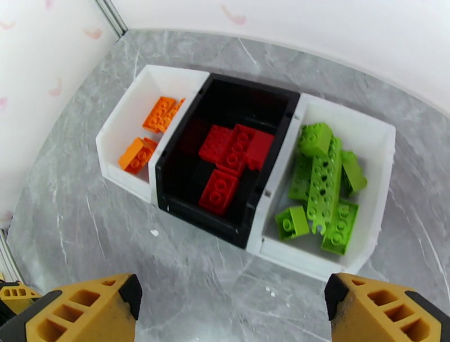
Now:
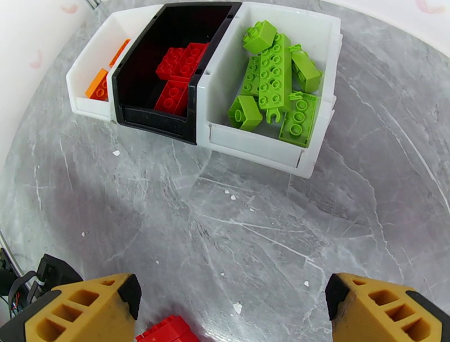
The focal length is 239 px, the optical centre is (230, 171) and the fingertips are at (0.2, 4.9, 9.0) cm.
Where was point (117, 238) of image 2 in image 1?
[156, 314]
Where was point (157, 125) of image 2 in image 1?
[205, 224]
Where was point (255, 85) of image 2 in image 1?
[304, 189]
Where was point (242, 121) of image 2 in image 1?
[291, 232]
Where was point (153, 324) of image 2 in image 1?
out of view
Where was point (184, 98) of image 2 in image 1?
[232, 197]
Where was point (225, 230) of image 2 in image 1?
[263, 320]
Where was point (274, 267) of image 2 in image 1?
out of view
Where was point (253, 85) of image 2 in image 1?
[301, 188]
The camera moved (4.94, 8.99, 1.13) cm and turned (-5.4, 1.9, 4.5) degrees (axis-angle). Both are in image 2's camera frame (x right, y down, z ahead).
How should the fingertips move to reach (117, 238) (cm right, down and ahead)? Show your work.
In image 1: (156, 314)
Lens distortion: too large to triangulate
Depth ≈ 26.7 cm
Right of the camera ≈ -14.5 cm
Down from the camera ≈ 8.5 cm
Offset = (right, down, depth) − fingertips = (-14.5, 8.5, 26.7) − (0.2, 4.9, 9.0) = (-14.7, 3.6, 17.7) cm
Is that point where the fingertips would close? no
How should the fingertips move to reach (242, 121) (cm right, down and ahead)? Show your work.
In image 1: (291, 232)
Lens distortion: small
Without the rotation = (291, 232) rotated by (5.4, -1.9, -4.5) degrees = (285, 204)
Parallax in y = 204 − 121 = 83 px
Pixels from centre = 204 − 171 = 33 px
Depth = (focal length × move down − pixels from centre × move ahead) / parallax = (239 × 8.99 − 33 × 1.13) / 83 = (2148.61 − 37.29) / 83 = 2111.32 / 83 = 25.4 cm
Right of the camera ≈ 1.3 cm
Down from the camera ≈ -5.5 cm
Offset = (right, down, depth) − fingertips = (1.3, -5.5, 25.4) − (0.2, 4.9, 9.0) = (1.1, -10.4, 16.4) cm
Is that point where the fingertips would close? no
